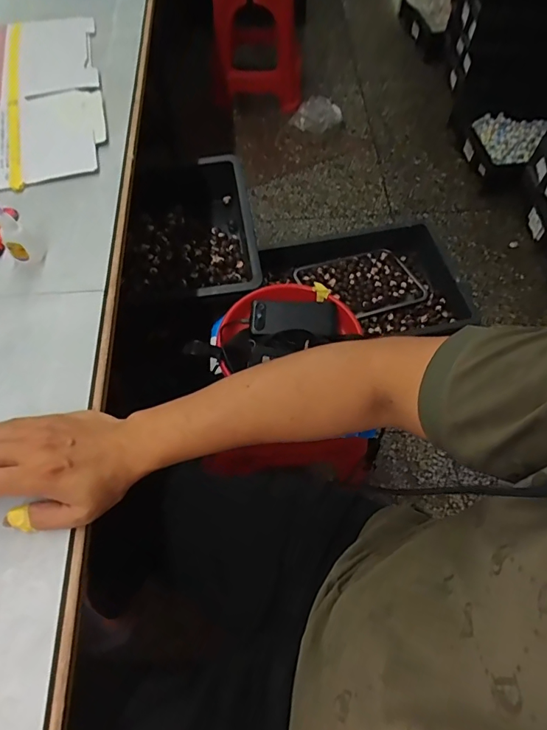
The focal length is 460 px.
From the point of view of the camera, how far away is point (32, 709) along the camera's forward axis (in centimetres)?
35.2

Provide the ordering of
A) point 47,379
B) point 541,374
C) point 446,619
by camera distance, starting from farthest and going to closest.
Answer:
point 47,379 → point 446,619 → point 541,374

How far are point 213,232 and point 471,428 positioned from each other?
903 mm

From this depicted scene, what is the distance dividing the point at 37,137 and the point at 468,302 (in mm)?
1132

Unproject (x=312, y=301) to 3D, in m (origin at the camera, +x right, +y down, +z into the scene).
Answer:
(0.071, -0.117, 0.848)

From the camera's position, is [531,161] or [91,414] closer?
[91,414]

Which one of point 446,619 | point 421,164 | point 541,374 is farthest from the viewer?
point 421,164

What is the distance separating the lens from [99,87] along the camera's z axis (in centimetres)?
69.4

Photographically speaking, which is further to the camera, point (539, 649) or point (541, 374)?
point (541, 374)

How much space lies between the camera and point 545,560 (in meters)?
0.262

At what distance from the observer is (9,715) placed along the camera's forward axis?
1.144 feet

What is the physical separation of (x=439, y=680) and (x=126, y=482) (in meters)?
0.288

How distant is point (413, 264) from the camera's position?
1.437 meters

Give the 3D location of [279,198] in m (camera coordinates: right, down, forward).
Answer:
(0.019, -0.570, 1.590)

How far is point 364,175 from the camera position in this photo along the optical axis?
5.350 feet

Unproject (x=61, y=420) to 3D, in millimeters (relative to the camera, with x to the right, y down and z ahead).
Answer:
(-195, 51, 428)

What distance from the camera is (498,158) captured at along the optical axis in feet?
5.191

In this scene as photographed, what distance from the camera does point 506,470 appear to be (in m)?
0.332

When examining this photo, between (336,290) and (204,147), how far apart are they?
2.356 feet

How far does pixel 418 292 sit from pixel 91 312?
1037mm

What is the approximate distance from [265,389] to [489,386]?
182 millimetres

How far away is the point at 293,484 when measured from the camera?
662 millimetres

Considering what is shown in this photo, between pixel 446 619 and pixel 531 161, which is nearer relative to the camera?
pixel 446 619
